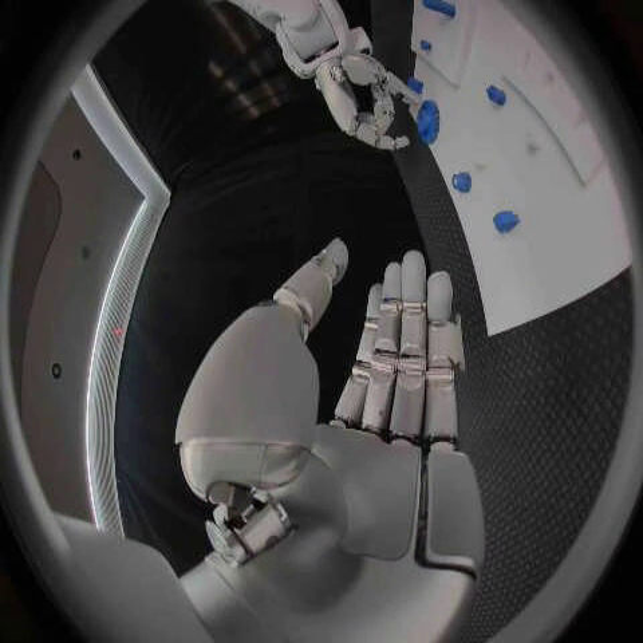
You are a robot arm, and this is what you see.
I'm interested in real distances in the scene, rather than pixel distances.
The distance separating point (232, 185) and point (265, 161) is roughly 30.1 centimetres.
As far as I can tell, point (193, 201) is 121.5 centimetres from the camera.
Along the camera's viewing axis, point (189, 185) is 131.2 centimetres out.
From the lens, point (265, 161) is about 118.5 centimetres away.
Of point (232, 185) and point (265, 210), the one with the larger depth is point (232, 185).
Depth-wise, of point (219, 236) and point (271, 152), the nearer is point (219, 236).
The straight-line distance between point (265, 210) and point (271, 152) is 59.8 centimetres.
